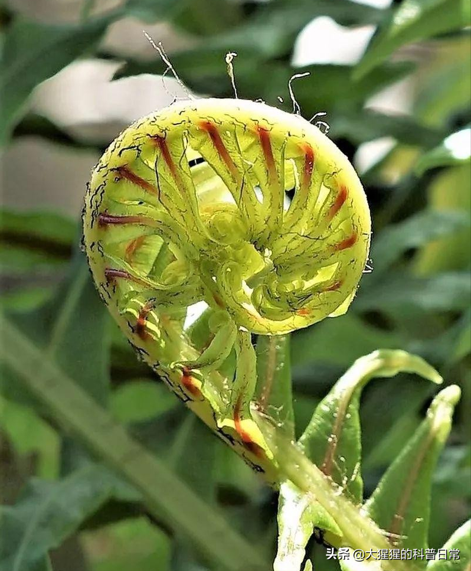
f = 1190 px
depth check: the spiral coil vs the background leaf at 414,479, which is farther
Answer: Looking at the spiral coil and the background leaf at 414,479, the one further back is the background leaf.
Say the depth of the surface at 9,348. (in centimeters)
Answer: The distance from the camera to the surface at 9,348 is 17.2 cm.
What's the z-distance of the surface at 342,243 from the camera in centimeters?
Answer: The surface at 342,243 lies at roughly 11.1 cm from the camera.
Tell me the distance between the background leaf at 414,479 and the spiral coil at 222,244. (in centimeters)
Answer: The distance of the background leaf at 414,479 from the spiral coil at 222,244 is about 4.0 cm.
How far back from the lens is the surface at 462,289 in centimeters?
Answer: Seen from the camera, the surface at 462,289 lies at a depth of 17.4 cm.
